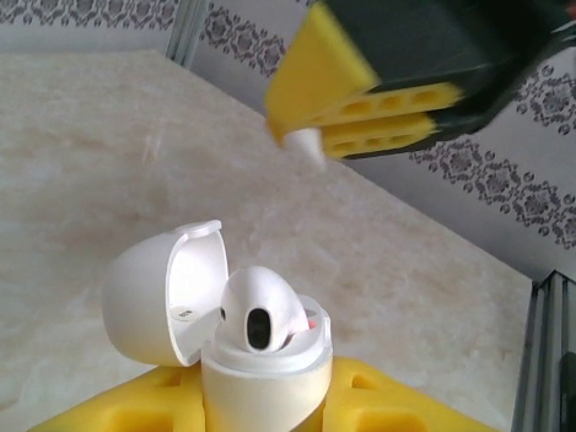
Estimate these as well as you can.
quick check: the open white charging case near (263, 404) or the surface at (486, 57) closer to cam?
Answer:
the open white charging case near (263, 404)
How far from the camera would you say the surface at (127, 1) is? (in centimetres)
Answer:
It's 74.8 cm away.
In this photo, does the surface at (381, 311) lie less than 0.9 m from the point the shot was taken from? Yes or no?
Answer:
Yes.
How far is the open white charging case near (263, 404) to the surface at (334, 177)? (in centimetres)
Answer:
About 62.7 cm apart.
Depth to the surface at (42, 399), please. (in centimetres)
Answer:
The camera is 26.5 cm from the surface at (42, 399).
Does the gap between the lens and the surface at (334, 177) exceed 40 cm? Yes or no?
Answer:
Yes.
